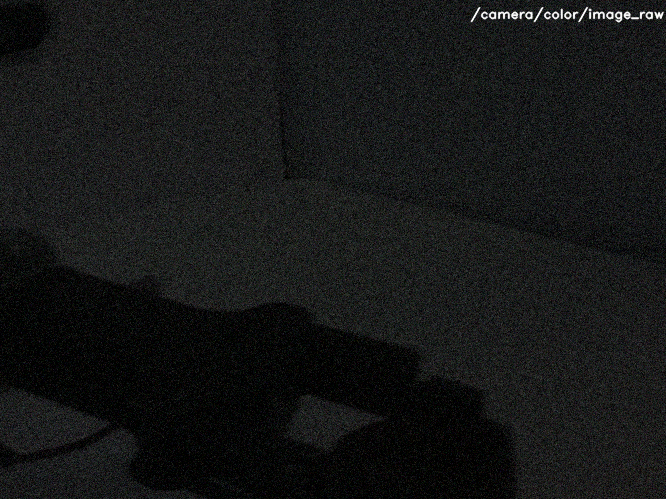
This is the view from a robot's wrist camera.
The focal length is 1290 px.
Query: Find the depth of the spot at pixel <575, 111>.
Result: The depth is 0.787 meters.
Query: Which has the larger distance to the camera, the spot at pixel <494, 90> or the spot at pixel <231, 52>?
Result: The more distant is the spot at pixel <231, 52>.
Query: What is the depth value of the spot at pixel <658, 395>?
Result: It's about 0.569 meters away.
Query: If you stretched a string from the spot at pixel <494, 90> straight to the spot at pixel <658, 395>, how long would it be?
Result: My estimate is 0.316 meters.
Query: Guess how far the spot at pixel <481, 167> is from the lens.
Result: It's about 0.864 meters away.
